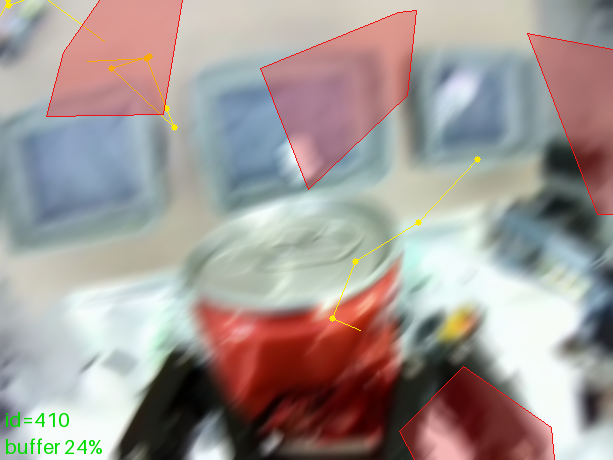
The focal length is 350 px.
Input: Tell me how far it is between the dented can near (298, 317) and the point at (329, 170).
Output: About 51.0cm apart.
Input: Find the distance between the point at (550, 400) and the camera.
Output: 44.6cm from the camera.
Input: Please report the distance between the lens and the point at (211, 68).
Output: 41.2cm or so.
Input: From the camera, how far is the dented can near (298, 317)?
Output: Somewhere near 8.7cm.
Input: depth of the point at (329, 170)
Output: It's about 57.9cm away.
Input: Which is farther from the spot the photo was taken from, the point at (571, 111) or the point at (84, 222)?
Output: That would be the point at (571, 111).
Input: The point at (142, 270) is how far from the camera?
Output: It's roughly 55.9cm from the lens.
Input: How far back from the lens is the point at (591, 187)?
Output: Maybe 131.5cm.
